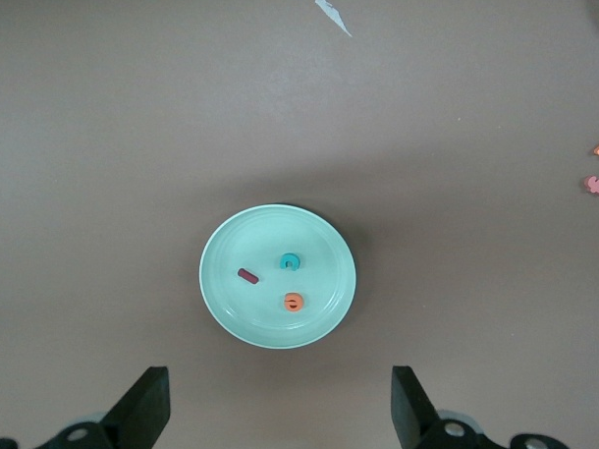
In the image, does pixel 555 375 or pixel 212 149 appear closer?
pixel 212 149

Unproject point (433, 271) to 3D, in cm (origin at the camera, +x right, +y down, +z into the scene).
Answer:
(17.7, 6.2, 49.8)

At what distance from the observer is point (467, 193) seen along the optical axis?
0.470 metres

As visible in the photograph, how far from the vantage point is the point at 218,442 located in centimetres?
58.3

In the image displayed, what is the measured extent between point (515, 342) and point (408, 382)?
48.5cm

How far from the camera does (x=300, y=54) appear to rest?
43.4cm

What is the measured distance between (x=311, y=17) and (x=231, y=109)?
13.6 centimetres

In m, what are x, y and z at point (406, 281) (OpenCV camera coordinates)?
(0.142, 0.076, 0.503)

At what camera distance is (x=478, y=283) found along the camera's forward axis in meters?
0.500

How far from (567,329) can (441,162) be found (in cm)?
30.1

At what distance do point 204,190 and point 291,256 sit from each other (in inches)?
5.40

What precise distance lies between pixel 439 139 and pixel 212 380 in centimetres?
45.4

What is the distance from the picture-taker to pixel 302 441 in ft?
1.897

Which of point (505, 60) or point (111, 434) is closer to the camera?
point (111, 434)

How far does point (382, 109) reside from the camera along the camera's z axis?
1.467 ft

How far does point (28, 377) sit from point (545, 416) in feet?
2.528

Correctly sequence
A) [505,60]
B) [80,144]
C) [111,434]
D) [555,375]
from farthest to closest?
[555,375], [80,144], [505,60], [111,434]

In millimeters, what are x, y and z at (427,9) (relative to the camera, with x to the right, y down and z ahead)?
(141, -237, 418)

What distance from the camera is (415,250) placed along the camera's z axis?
49.1 centimetres

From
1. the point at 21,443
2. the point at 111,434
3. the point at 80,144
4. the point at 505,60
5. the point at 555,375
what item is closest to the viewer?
the point at 111,434

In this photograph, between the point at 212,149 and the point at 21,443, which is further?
the point at 21,443

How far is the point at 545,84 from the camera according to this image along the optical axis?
43.3 centimetres

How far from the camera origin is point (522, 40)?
16.64 inches
